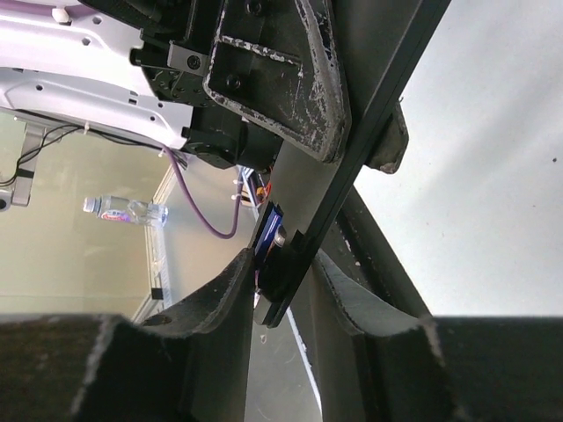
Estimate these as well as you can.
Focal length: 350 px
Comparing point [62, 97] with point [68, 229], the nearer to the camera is point [62, 97].
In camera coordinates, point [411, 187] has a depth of 33.5 cm.
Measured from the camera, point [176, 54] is 14.5 cm away.
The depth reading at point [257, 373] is 47.0 cm.
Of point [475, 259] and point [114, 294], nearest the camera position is point [475, 259].
